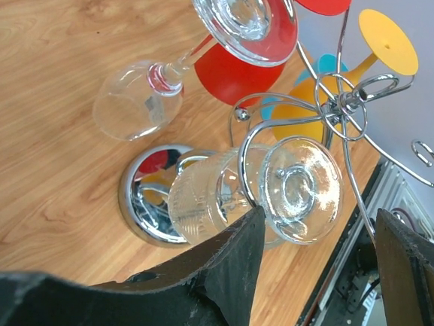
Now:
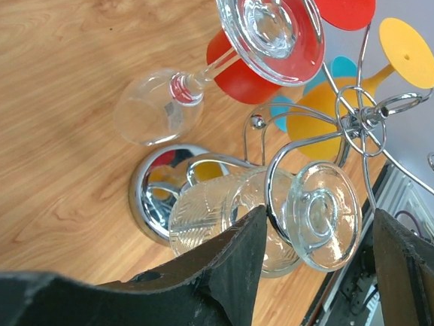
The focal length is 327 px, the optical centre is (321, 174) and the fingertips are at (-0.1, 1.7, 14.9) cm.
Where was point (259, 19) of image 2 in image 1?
[232, 2]
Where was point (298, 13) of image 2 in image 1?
out of view
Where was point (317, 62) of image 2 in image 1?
[291, 41]
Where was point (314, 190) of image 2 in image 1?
[291, 166]
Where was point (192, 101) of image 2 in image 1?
[170, 91]
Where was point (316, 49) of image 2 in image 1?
[290, 29]
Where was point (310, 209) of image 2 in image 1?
[285, 184]
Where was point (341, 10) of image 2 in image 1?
out of view
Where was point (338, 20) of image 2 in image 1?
[315, 5]
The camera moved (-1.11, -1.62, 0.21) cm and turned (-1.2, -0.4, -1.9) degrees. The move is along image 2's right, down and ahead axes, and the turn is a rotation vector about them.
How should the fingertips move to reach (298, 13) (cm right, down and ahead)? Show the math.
In image 1: out of view, so can't triangulate
Depth: about 18.2 cm
Right of the camera = (x - centre x) * depth / focal length = (298 - 321) * 18.2 / 327 = -1.3 cm
Down from the camera = (y - centre y) * depth / focal length = (13 - 174) * 18.2 / 327 = -9.0 cm
Offset = (right, down, depth) - fingertips = (-1.3, -9.0, 18.2) - (-0.1, 1.7, 14.9) = (-1.2, -10.7, 3.3) cm
Would closing now pinch that exact spot? no
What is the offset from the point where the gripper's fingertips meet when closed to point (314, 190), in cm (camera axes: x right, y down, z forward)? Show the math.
In image 1: (291, 166)
Lens distortion: small
With the camera's turn undone = (291, 166) rotated by (1.2, 0.4, 1.9) degrees = (294, 158)
Disparity in y = 158 - 190 = -32 px
Pixels from centre = 158 - 174 = -16 px
Depth = (focal length * move down - pixels from centre * move ahead) / disparity = (327 * (-1.62) - (-16) * 0.21) / (-32) = (-529.74 - (-3.36)) / (-32) = -526.38 / (-32) = 16.4 cm
Right of the camera = (x - centre x) * depth / focal length = (314 - 321) * 16.4 / 327 = -0.4 cm
Down from the camera = (y - centre y) * depth / focal length = (190 - 174) * 16.4 / 327 = 0.8 cm
Offset = (right, down, depth) - fingertips = (-0.4, 0.8, 16.4) - (-0.1, 1.7, 14.9) = (-0.3, -0.9, 1.5) cm
Would closing now pinch that exact spot? no
